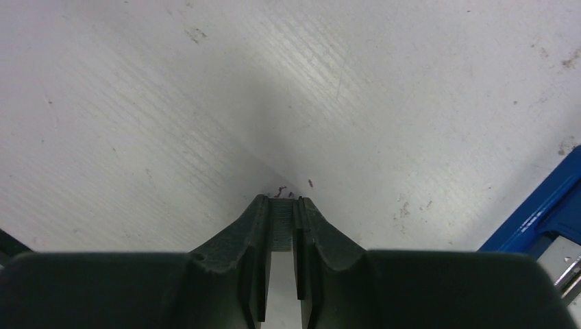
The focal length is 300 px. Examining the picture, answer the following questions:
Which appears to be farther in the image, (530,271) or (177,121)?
(177,121)

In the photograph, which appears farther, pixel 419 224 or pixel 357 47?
pixel 419 224

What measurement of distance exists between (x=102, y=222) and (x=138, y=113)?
60mm

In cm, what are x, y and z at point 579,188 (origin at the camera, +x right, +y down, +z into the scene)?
(14.4, 1.2, 14.5)

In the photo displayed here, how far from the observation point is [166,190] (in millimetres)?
148

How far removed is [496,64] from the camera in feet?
0.462

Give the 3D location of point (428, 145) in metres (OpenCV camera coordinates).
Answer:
(0.070, -0.009, 0.149)

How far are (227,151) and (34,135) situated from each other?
0.091 m

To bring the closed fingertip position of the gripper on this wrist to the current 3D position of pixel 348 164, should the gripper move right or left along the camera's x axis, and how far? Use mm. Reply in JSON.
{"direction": "right", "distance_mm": 33}

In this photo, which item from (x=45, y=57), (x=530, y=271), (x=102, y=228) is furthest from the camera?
(x=102, y=228)

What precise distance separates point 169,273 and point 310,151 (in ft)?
0.388

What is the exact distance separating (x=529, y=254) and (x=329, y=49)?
0.144 metres

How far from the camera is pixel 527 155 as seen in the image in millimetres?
153

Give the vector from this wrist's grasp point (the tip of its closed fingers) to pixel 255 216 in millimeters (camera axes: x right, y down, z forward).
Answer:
(-9, 1, -40)

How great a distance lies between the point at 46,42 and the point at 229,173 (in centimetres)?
9.9

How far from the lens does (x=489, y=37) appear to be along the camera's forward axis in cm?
13.8

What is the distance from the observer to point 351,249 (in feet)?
0.262

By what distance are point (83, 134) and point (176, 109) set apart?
0.046 m

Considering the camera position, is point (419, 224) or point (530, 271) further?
point (419, 224)

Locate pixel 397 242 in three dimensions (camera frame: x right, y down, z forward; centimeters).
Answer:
(5.9, 4.2, 16.1)

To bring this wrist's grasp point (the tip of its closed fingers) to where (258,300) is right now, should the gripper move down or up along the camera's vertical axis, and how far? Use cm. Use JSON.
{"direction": "down", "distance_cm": 2.3}

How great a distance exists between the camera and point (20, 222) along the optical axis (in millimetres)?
148

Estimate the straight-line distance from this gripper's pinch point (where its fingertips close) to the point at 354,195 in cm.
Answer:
3.7

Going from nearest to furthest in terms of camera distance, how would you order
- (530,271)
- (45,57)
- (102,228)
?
(530,271)
(45,57)
(102,228)

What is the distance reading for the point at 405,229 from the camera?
159 millimetres

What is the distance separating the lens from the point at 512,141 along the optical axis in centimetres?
15.0

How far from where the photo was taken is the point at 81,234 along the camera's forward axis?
0.151 meters
